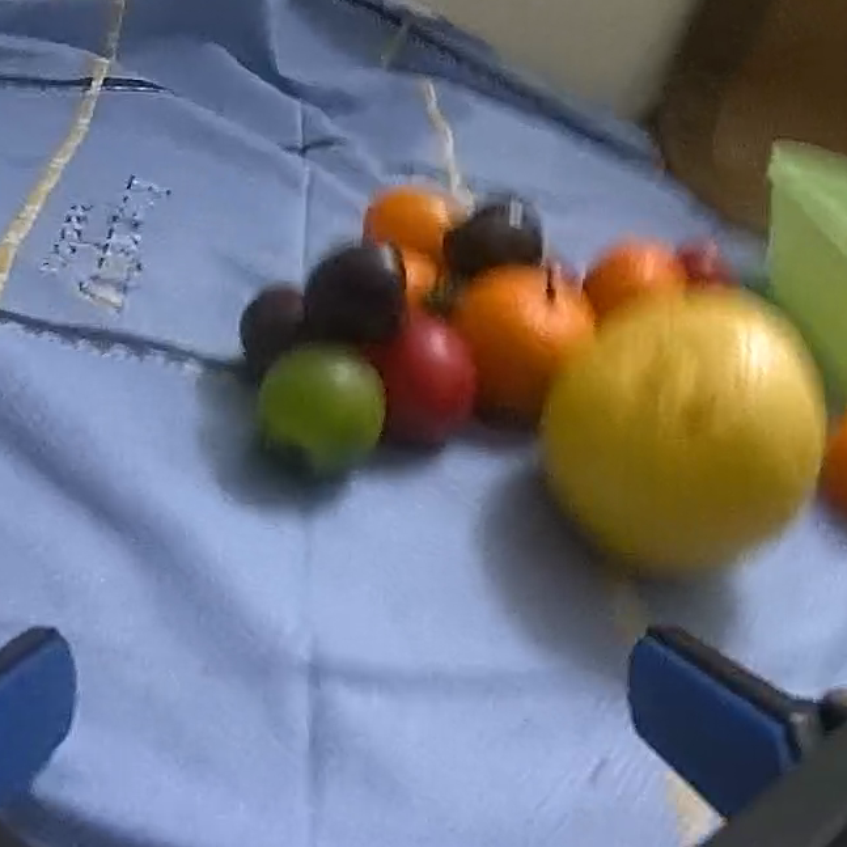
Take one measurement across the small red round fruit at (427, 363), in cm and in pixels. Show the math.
Real size ≈ 3.3 cm
Opposite edges: (422, 310), (435, 445)
Size in pixels = √((435 − 422)² + (445 − 310)²) = 136 px
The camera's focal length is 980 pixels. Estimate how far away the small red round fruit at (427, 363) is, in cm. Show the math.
Distance from the camera = focal length × real size ÷ size in pixels = 980 × 3.3 ÷ 136 = 23.8 cm
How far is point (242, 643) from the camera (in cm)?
17.9
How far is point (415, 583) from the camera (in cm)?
20.4
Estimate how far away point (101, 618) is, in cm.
17.5
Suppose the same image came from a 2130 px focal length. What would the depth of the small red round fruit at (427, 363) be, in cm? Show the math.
Distance from the camera = focal length × real size ÷ size in pixels = 2130 × 3.3 ÷ 136 = 51.7 cm
